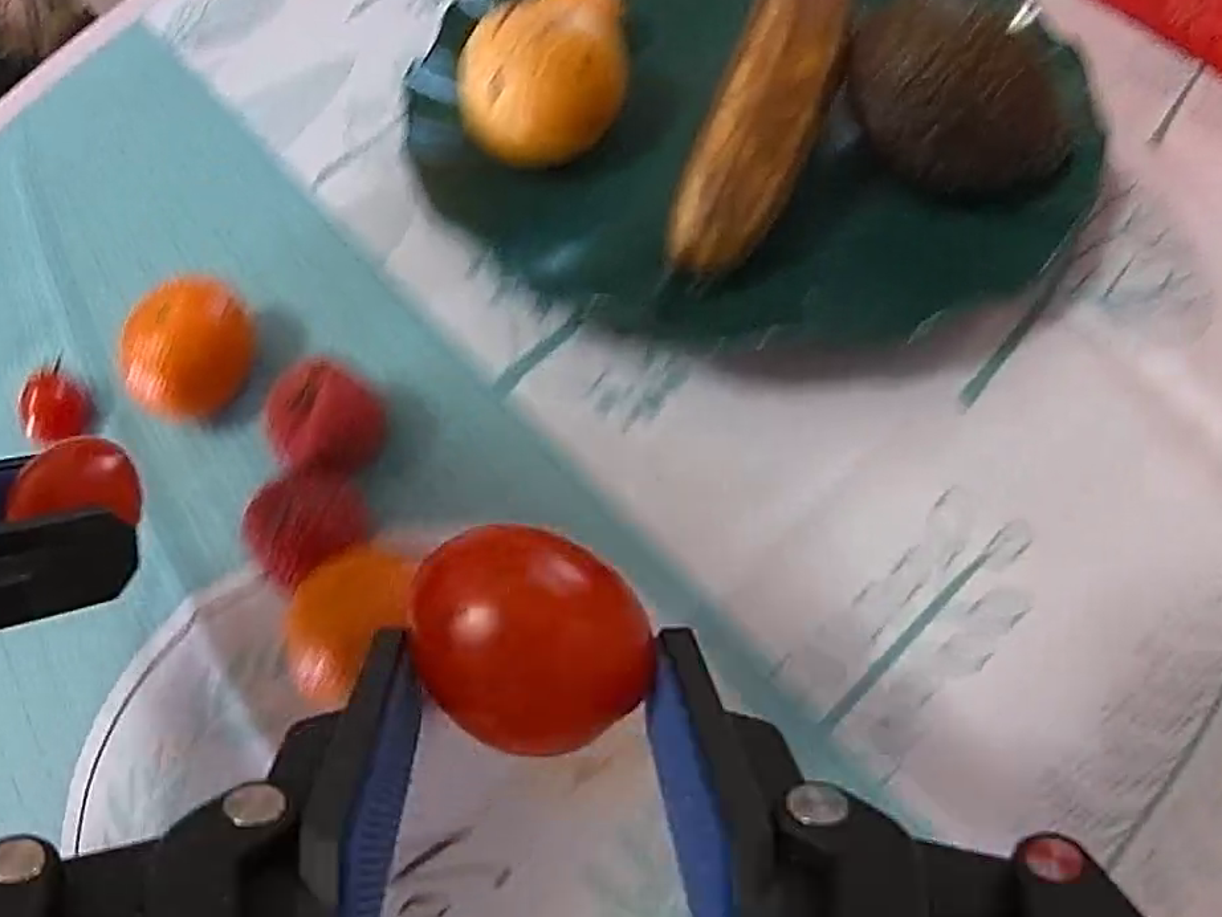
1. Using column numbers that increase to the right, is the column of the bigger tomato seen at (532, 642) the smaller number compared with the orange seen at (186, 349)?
No.
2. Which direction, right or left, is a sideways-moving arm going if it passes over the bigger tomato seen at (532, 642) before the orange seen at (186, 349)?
Left.
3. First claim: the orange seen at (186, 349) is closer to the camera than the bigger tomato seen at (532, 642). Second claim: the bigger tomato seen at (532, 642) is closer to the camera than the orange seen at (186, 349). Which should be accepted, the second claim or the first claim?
The second claim.
